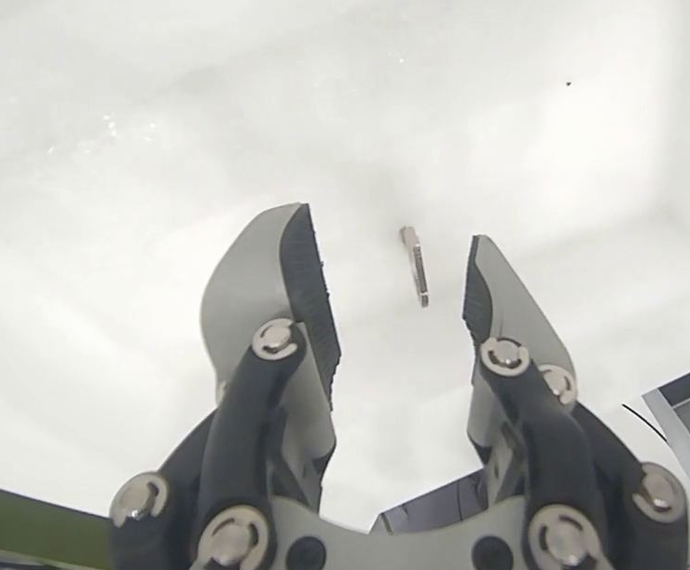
<question>What is the depth separation between point <267, 118> and point <11, 456>, the farther of the two? Reply in plain English.</question>
<answer>From the viewpoint, point <11, 456> is farther than point <267, 118> by approximately 11.7 centimetres.</answer>
<question>Compute the norm of the vector from point <267, 118> to the key at <415, 264>. Reply in plain English.</question>
<answer>In the real scene, point <267, 118> and the key at <415, 264> are separated by 7.2 centimetres, point to point.</answer>
<question>What's the camera depth reading for the key at <415, 264>? Reply in plain English.</question>
<answer>The distance between the lens and the key at <415, 264> is 16.1 centimetres.</answer>
